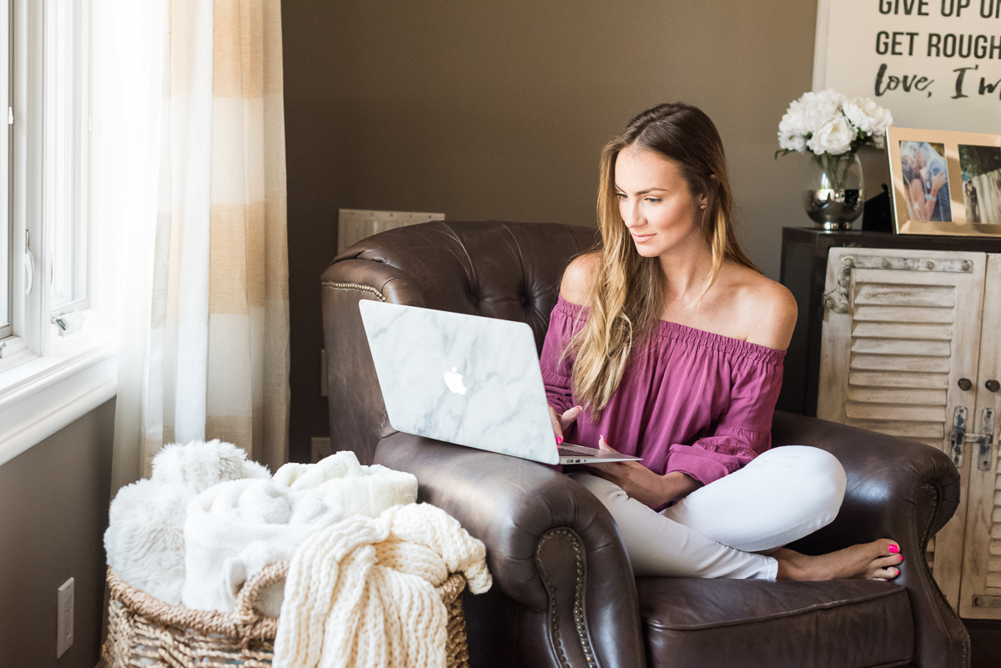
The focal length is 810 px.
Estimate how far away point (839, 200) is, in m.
2.084
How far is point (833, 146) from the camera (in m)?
2.035
